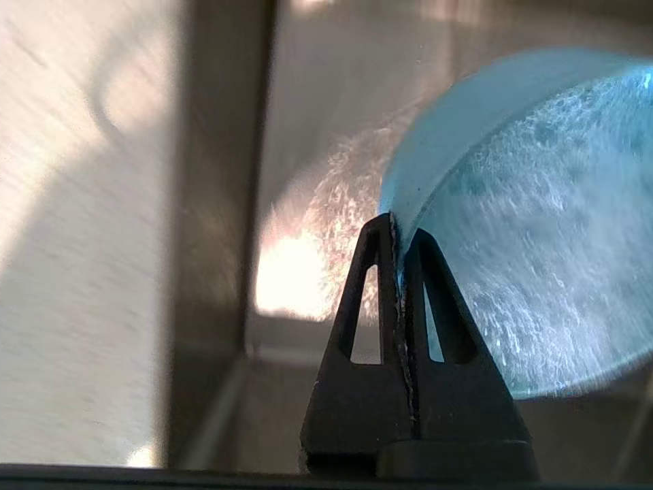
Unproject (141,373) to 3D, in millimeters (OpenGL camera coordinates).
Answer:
(-97, -68, -239)

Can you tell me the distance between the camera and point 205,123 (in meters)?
0.25

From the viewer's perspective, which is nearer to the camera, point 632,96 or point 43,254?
point 632,96

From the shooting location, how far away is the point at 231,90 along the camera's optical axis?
0.973 feet

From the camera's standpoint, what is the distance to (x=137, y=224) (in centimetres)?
22.3

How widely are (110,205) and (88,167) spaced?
0.02 meters

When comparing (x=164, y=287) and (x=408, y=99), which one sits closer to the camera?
(x=164, y=287)

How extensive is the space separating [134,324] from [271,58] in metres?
0.29

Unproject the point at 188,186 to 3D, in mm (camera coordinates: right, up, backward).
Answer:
(-70, 30, -233)

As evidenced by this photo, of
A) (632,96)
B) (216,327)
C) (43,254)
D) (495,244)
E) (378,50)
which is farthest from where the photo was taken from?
(378,50)

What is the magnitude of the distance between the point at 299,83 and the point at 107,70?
0.821ft

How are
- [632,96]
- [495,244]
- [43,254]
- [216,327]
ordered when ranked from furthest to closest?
[216,327] > [43,254] > [495,244] > [632,96]

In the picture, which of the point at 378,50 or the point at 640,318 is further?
the point at 378,50

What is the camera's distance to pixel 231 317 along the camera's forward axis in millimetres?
399

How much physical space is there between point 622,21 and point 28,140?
0.51m

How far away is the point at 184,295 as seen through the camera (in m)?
0.24

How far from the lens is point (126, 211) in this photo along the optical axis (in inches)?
8.72

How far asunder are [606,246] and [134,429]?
0.808 ft

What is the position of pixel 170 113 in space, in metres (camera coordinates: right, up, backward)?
(-0.073, 0.061, -0.215)

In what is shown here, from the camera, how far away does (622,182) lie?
0.500ft

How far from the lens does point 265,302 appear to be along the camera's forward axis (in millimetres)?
480

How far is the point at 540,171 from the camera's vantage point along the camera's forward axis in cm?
16.0

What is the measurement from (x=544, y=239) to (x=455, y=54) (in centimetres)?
32.6
